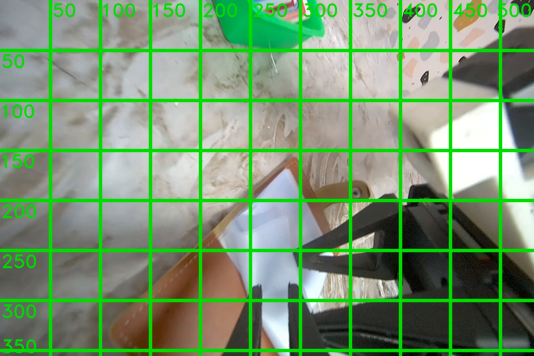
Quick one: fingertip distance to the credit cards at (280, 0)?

From the end effector fingertips to the credit cards at (280, 0) it is 7.7 inches.

